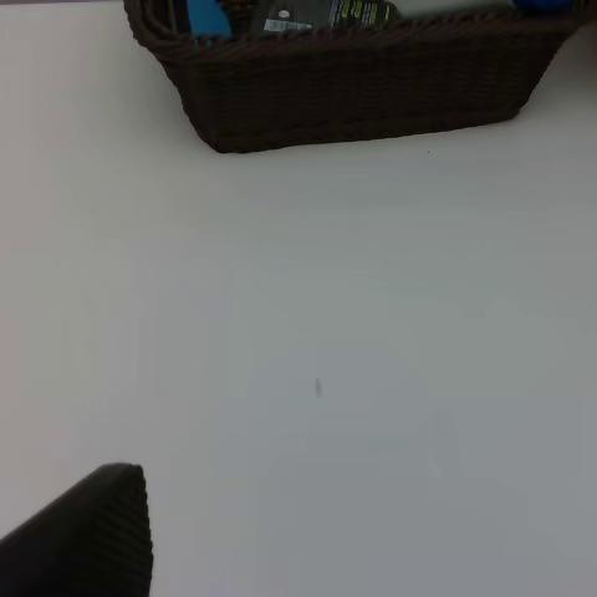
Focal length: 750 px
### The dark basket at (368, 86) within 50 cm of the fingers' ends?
yes

